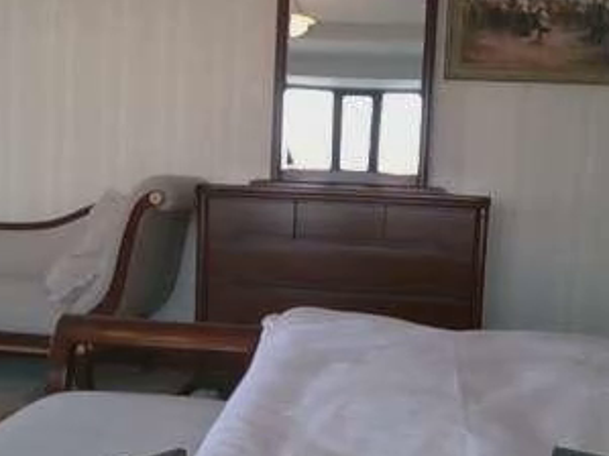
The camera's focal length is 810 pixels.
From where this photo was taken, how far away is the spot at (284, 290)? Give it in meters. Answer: about 3.13 meters
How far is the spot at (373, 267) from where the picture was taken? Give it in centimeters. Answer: about 309 centimeters
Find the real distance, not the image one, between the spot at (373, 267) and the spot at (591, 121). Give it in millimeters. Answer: about 1196 millimeters
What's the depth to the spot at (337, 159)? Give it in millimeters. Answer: about 3540 millimeters
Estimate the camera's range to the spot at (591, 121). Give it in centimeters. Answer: about 345 centimeters
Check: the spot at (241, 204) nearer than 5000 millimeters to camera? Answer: yes
